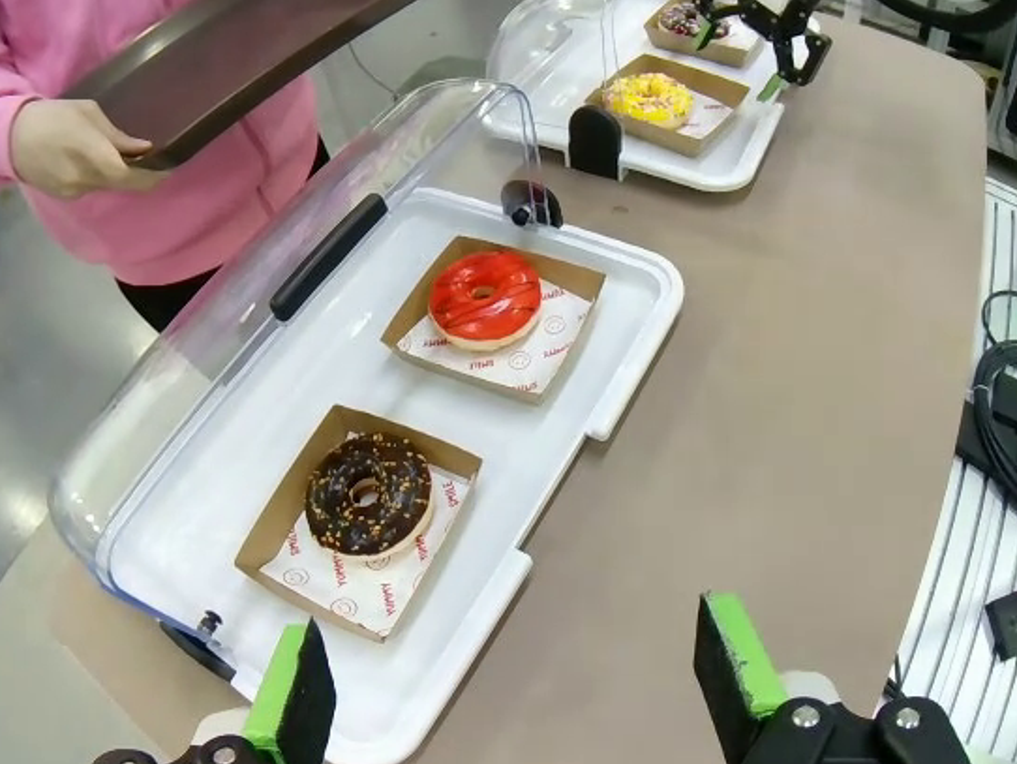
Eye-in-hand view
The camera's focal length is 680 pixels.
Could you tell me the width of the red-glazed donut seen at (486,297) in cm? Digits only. 9
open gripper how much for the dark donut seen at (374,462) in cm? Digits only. 9
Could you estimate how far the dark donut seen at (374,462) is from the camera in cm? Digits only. 47
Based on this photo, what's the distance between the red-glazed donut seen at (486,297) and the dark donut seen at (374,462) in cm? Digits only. 17
